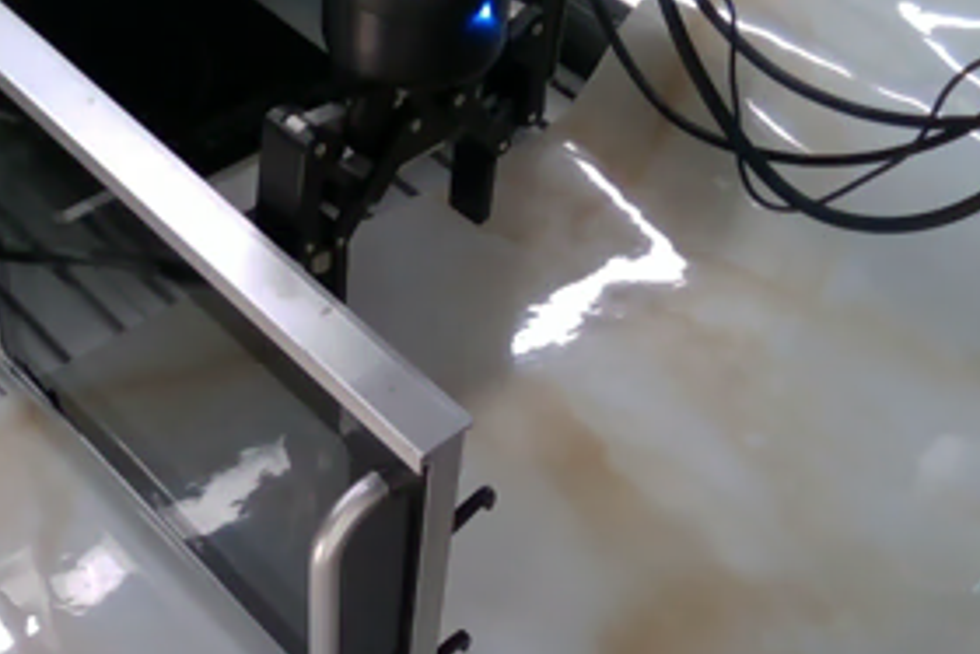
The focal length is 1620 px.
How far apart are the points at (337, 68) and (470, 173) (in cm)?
11.9
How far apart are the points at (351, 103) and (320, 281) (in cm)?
8.6
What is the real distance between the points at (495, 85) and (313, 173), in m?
0.129
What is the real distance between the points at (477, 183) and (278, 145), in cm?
13.1
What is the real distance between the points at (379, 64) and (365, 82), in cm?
1.3
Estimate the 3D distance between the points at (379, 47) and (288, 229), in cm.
8.6
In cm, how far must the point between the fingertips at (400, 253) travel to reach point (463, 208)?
4.2
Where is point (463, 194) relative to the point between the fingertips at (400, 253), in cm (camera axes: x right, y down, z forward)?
3.0, -3.0, 1.1
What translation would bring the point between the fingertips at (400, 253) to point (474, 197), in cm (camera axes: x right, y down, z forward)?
3.4, -2.7, 0.6
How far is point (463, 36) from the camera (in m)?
0.618
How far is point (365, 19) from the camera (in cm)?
61.4
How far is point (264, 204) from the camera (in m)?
0.672
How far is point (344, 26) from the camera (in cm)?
62.4
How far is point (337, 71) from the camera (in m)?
0.643
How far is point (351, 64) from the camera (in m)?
0.634
